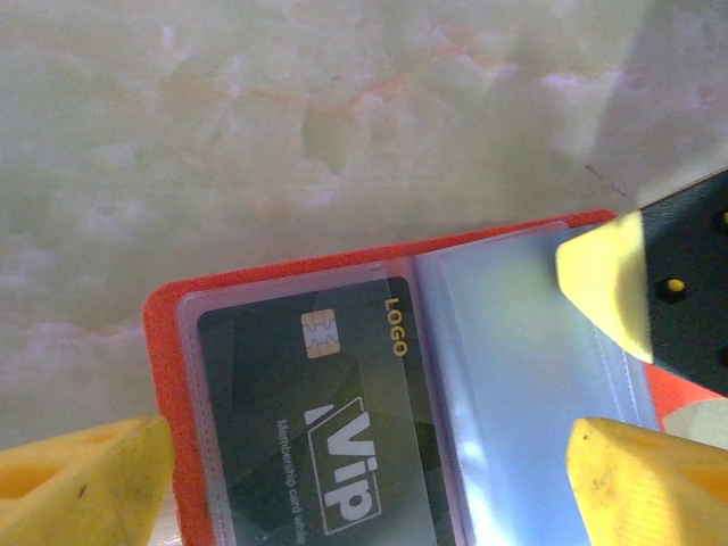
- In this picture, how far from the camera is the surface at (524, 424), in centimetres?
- Roughly 12 cm
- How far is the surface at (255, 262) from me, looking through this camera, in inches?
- Roughly 5 in
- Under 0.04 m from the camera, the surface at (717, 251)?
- No
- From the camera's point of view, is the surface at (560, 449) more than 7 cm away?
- Yes
